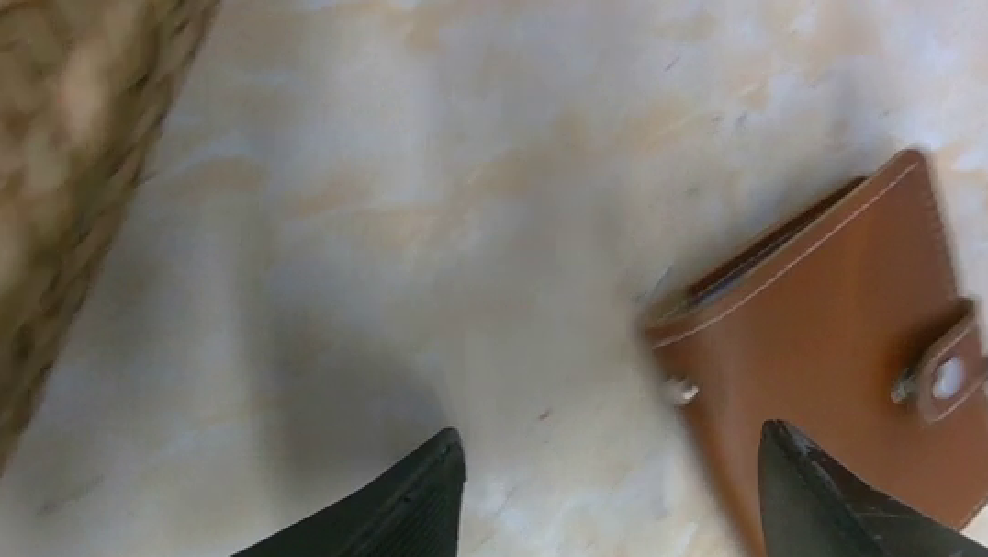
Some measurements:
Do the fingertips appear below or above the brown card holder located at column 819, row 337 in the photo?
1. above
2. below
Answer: 2.
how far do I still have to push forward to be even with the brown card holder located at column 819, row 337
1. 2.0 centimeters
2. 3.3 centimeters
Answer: 2.
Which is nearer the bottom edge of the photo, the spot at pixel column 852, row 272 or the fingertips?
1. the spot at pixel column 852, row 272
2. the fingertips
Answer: 2.
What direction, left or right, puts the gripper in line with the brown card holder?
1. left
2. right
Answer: 2.
